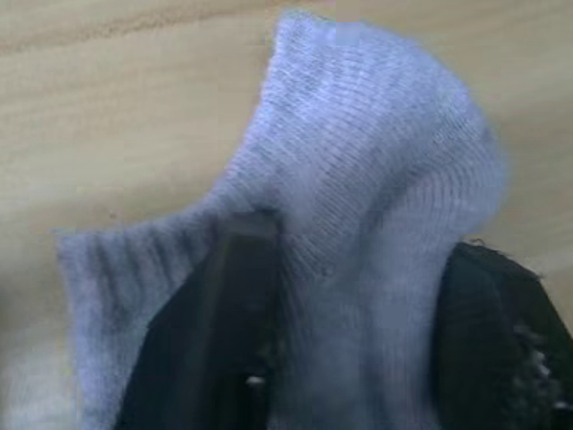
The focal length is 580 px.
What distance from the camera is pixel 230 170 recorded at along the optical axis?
95 mm

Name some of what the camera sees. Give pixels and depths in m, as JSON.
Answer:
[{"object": "light grey sock", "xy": [371, 196], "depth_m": 0.093}]

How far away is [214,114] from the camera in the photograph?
115mm

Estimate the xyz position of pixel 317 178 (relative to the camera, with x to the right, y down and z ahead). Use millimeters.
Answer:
(5, -6, 92)

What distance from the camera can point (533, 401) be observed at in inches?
2.44

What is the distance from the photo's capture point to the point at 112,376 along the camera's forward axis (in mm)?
89

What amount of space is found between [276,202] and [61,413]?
0.049 meters

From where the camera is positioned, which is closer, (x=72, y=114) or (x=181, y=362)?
(x=181, y=362)

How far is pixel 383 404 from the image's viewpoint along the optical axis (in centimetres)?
9.0

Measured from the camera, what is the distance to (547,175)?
119 mm

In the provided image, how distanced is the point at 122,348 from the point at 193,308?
0.082ft

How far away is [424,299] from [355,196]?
0.019 m

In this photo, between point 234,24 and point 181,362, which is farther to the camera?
point 234,24

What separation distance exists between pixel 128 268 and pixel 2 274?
2.9cm

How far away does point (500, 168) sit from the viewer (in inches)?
3.87

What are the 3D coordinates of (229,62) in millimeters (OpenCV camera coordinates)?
(-12, -31, 118)

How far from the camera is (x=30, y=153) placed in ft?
0.362
